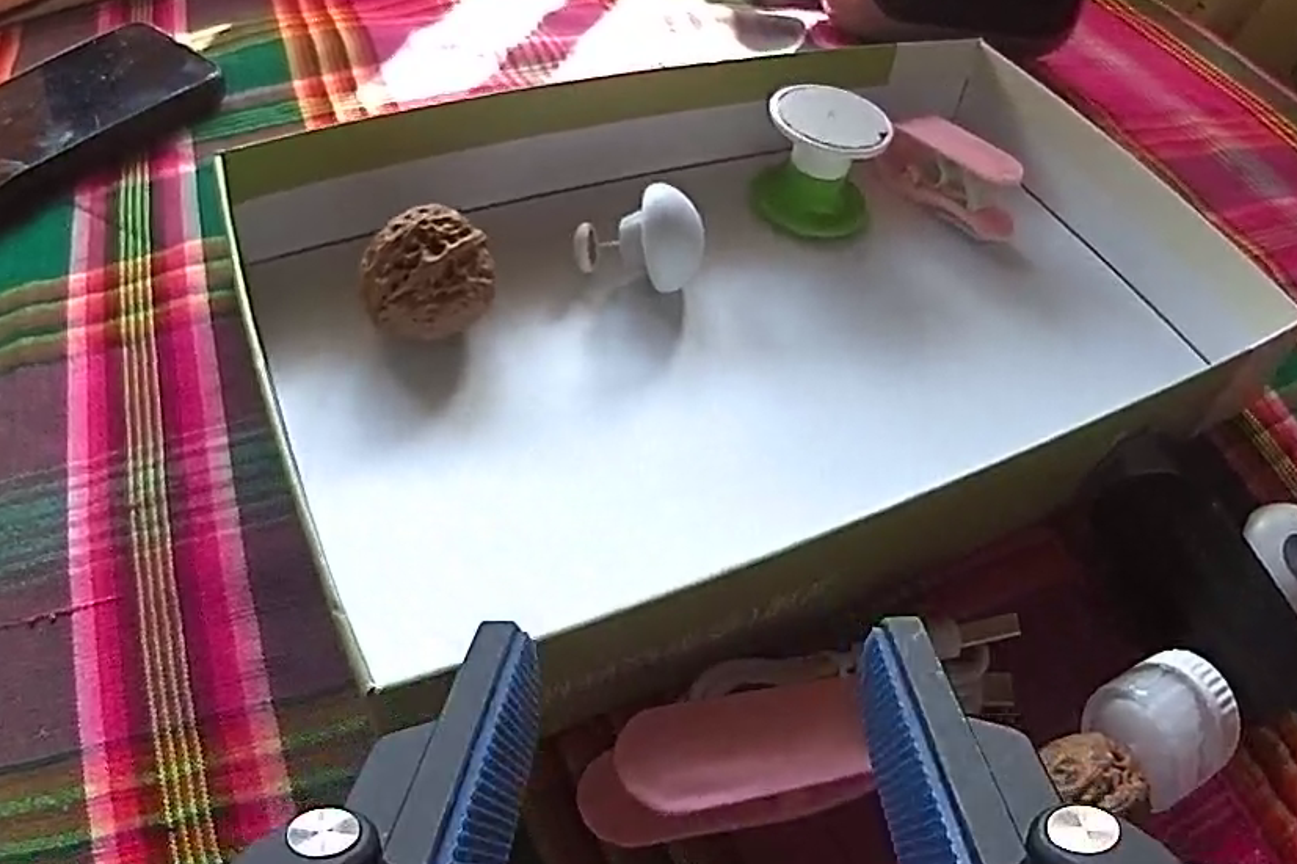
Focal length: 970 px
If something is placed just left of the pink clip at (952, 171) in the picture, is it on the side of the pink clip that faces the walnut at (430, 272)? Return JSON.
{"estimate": "yes"}

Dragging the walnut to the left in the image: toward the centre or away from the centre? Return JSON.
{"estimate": "away from the centre"}

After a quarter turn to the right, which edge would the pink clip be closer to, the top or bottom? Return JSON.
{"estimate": "bottom"}

